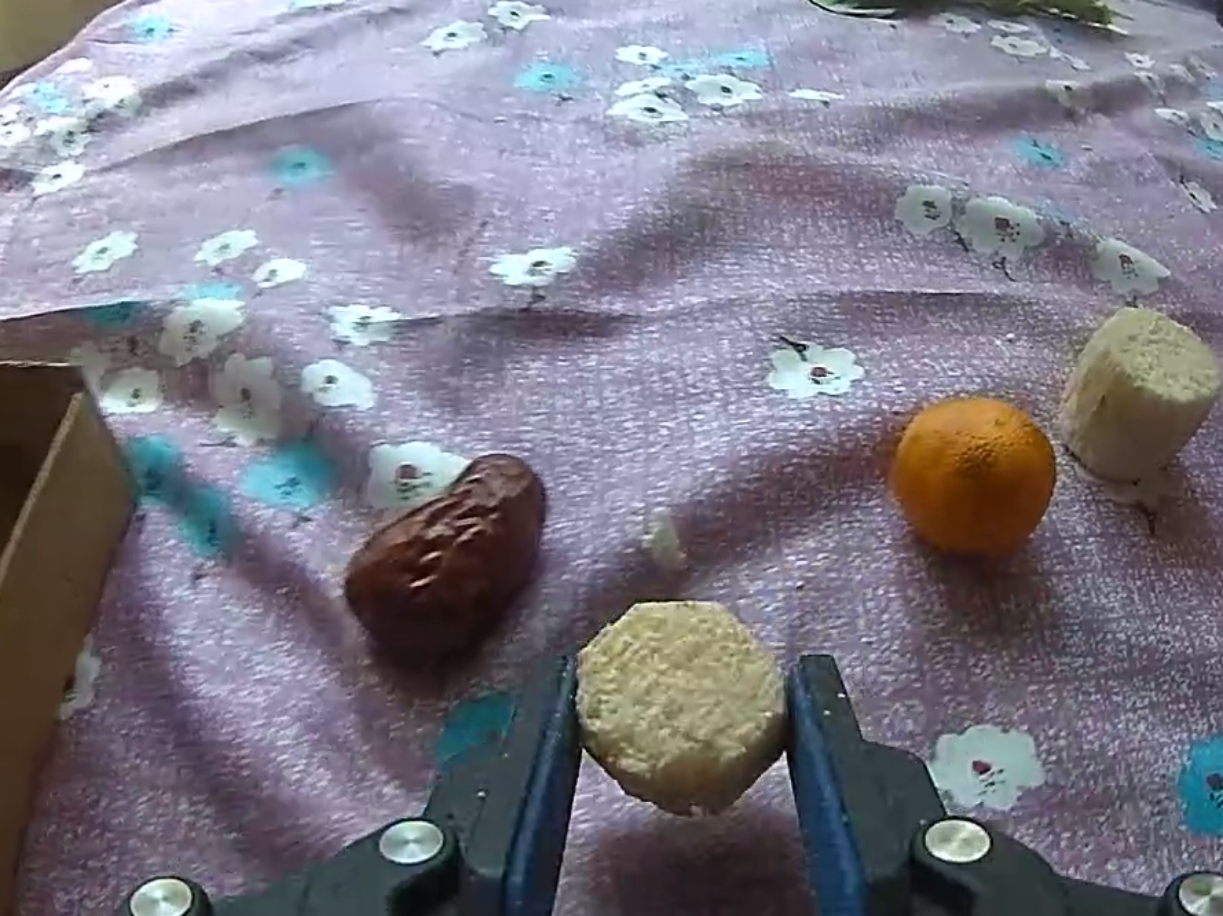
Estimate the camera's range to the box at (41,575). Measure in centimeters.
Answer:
approximately 13.4 cm
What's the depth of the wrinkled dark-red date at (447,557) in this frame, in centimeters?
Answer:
approximately 14.5 cm
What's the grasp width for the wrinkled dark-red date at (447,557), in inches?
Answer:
approximately 1.1 in
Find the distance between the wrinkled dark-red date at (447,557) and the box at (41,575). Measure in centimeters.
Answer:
approximately 8.9 cm
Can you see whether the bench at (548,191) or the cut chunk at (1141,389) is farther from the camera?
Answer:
the bench
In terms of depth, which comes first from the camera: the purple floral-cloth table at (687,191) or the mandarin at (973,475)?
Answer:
the mandarin
